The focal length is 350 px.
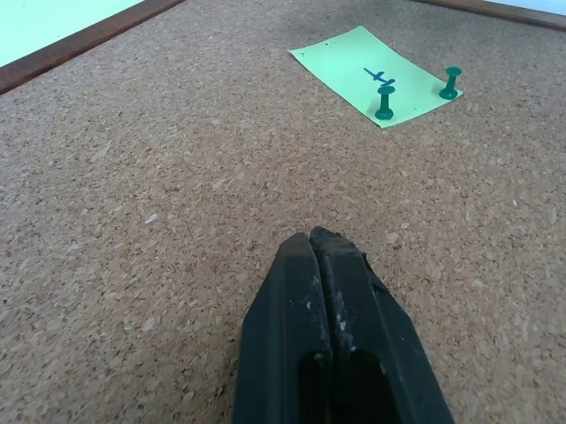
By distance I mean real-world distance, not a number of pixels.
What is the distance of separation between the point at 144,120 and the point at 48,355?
0.313ft

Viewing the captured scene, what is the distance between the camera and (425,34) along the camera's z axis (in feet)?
0.658

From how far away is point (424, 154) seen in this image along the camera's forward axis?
0.134 m

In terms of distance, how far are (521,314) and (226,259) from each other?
83 millimetres

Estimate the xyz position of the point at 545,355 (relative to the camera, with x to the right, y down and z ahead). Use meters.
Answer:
(0.066, 0.036, 0.087)

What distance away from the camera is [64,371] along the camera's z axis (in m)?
0.084

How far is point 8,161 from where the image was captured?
0.427 ft

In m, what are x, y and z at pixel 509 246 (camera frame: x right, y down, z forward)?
(0.071, 0.010, 0.107)

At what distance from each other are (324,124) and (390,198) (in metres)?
0.045

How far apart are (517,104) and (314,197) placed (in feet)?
0.366

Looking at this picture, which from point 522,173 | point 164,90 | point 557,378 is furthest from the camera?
point 164,90

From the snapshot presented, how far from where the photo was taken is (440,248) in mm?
107

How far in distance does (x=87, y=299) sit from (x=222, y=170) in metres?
0.060

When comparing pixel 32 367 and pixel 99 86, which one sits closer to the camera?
pixel 32 367

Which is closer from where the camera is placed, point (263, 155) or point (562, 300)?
point (562, 300)

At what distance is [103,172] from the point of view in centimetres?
12.7

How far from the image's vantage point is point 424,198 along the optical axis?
0.393 ft

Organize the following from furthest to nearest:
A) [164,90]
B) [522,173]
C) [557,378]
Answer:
[164,90] > [522,173] > [557,378]

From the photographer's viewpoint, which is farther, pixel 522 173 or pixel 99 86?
pixel 99 86

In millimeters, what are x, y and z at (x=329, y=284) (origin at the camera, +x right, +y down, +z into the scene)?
(9, 14, 70)

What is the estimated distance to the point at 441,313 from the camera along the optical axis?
0.094 meters

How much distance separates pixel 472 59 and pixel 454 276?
0.454ft

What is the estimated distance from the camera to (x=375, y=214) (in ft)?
0.378
